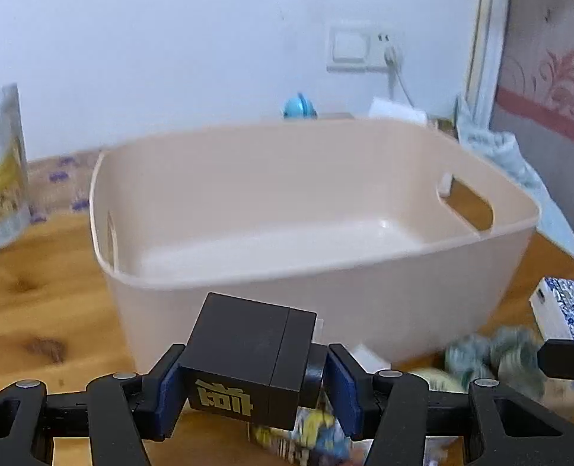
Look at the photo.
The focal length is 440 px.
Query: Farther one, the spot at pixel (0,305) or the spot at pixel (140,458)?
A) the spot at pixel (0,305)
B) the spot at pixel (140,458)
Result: A) the spot at pixel (0,305)
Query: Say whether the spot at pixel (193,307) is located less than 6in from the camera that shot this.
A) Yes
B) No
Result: B) No
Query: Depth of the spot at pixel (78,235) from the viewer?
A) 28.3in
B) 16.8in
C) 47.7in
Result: B) 16.8in
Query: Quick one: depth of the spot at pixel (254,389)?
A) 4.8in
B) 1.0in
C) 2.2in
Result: A) 4.8in
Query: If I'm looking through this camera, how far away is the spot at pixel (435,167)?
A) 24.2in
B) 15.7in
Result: B) 15.7in
